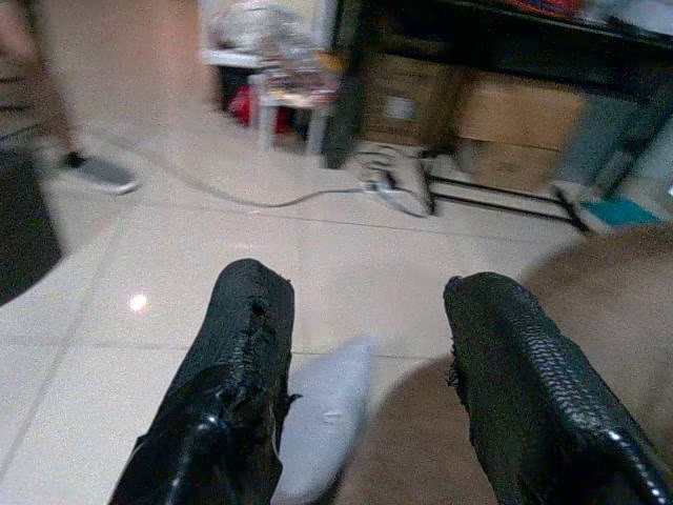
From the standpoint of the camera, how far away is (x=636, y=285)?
528 millimetres

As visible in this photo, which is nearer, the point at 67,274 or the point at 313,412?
the point at 313,412

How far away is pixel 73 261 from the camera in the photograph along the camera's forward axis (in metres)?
1.167

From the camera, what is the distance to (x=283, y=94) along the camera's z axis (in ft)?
5.135

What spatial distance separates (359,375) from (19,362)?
0.795m

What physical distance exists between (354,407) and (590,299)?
1.117 ft

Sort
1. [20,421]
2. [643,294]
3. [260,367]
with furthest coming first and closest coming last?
[20,421] > [643,294] > [260,367]

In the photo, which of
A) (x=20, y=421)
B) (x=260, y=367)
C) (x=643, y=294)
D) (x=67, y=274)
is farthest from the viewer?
(x=67, y=274)

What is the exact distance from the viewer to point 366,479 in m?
0.525

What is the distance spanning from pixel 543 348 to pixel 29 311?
124.9 cm

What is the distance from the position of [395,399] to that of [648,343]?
1.084ft

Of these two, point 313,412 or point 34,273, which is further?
point 34,273

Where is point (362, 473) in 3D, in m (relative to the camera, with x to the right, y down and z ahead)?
(0.029, 0.279, 0.532)

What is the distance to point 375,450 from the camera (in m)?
0.552

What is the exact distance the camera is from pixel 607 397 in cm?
6.0

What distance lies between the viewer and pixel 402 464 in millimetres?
531

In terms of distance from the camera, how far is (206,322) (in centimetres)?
7.2

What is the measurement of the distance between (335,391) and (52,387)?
2.258 ft

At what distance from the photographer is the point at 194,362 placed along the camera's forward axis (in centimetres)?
6.3

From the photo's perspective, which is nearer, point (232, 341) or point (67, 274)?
point (232, 341)

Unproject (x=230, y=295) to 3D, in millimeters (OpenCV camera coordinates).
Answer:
(-20, 8, 78)

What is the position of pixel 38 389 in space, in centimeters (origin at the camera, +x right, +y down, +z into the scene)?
(-63.7, 29.8, 90.9)

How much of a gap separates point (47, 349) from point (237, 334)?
3.713ft
